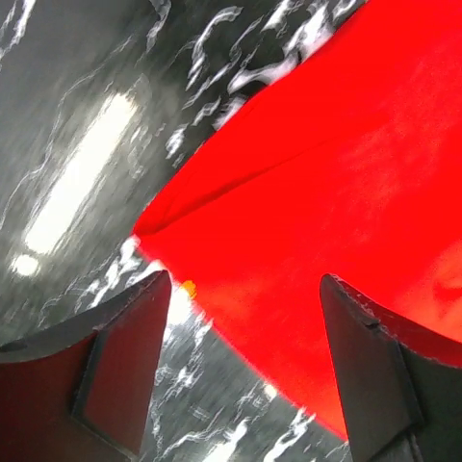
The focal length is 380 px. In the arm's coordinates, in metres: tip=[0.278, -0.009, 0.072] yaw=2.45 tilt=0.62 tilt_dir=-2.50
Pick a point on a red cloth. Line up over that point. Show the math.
Red cloth: at (393, 168)
Spot straight below the gripper: (227, 239)
Gap right in the picture ≈ 0.094 m
Gap up in the picture ≈ 0.039 m
Picture right, in the arm's axes = (cos(yaw), sin(yaw)) = (cos(2.45), sin(2.45)) = (-0.770, 0.638)
Picture up, in the arm's axes = (-sin(yaw), cos(yaw)) = (-0.638, -0.770)
Move = gap right * picture right + gap up * picture up = 0.094 * (-0.770, 0.638) + 0.039 * (-0.638, -0.770) = (-0.097, 0.030) m
Target = tip + move = (0.278, -0.009) + (-0.097, 0.030) = (0.181, 0.021) m
Distance to move = sqrt((-0.097)^2 + 0.030^2) = 0.102 m
Lined up before moving (within 0.02 m)? 0.102 >= 0.02, so no
